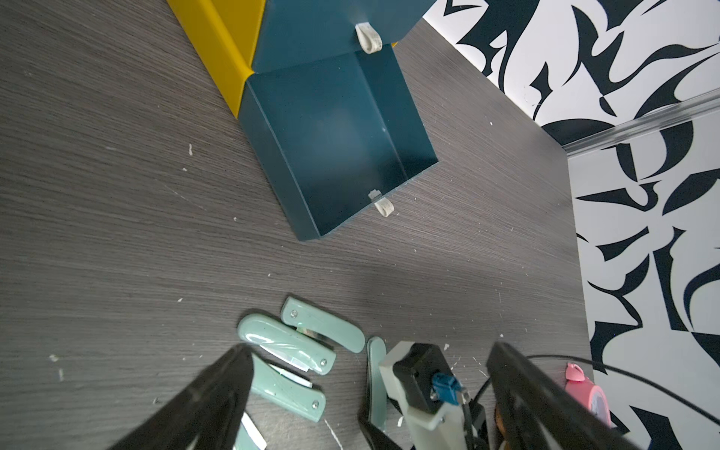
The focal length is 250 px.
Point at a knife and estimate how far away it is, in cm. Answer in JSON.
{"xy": [261, 330], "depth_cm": 22.2}
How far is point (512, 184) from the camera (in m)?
0.543
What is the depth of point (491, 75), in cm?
60.2
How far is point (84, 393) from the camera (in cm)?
16.5
